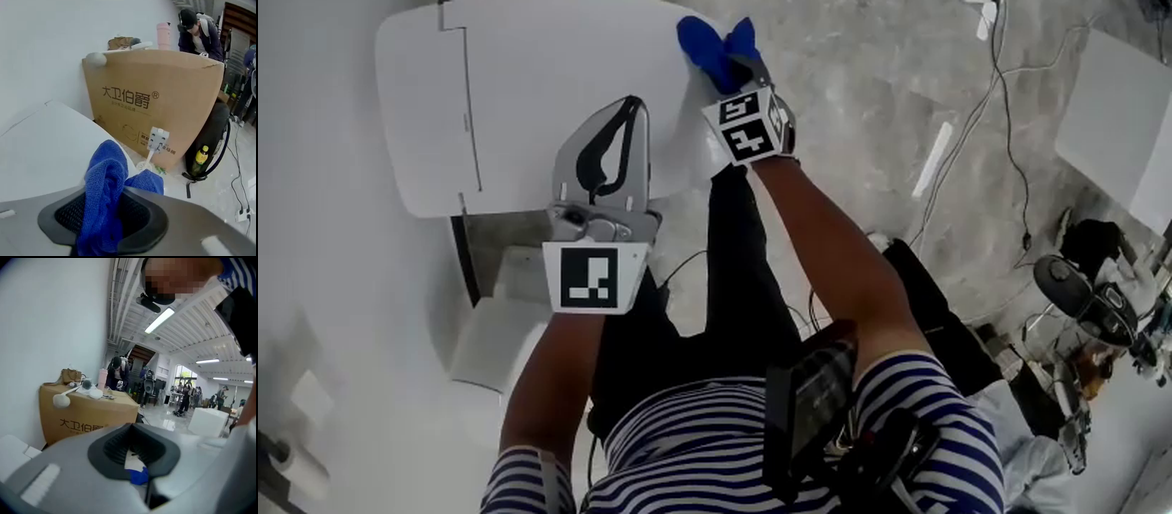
1. How much farther than the cloth seen at column 104, row 207 is the cardboard box seen at column 153, row 103 from the camera?
39.4 centimetres
2. How far off is the point at column 25, row 98 from whoever took this picture?
36.7 centimetres
3. From where the camera sits, does the point at column 62, row 93 lie nearer than the point at column 165, row 108?
no
4. The point at column 178, row 123 and the point at column 50, row 124: which one is nearer to the camera?
the point at column 50, row 124
5. What depth would a depth sensor at the camera report for the point at column 44, row 73?
41.9 centimetres
6. i need the depth for the point at column 102, row 98
68.5 centimetres
7. Calculate the distance from the point at column 102, row 98 to the point at column 178, row 123.
54.5 centimetres
8. distance the cardboard box seen at column 153, row 103 and the point at column 25, row 98
79.9 centimetres
